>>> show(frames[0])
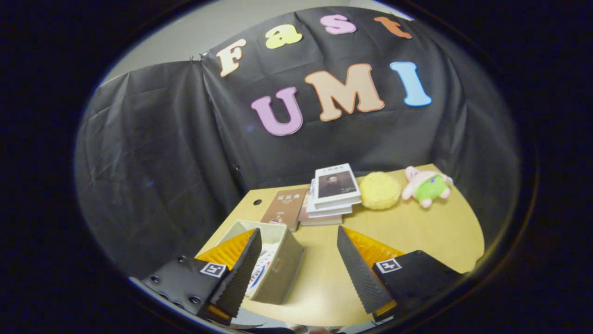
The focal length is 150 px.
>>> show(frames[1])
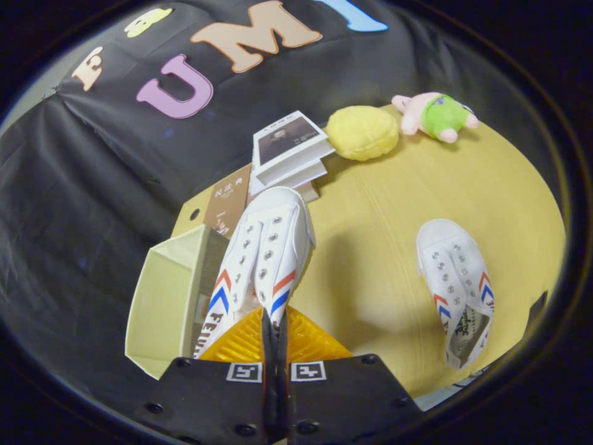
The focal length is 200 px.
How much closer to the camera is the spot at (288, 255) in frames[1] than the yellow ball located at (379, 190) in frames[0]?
35.4 centimeters

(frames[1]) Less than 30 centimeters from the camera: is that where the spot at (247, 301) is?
Yes

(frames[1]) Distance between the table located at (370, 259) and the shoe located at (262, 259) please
21.2 centimeters

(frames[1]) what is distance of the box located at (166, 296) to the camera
30.6 centimeters

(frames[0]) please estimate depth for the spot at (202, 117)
83.3 centimeters

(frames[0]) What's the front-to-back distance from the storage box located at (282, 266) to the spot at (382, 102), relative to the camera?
31.9 centimeters

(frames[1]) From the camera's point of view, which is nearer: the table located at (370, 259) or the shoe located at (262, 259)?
The shoe

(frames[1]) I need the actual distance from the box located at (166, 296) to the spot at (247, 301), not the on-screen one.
29.2 centimeters

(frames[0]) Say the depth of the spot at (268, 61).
65.7 centimeters

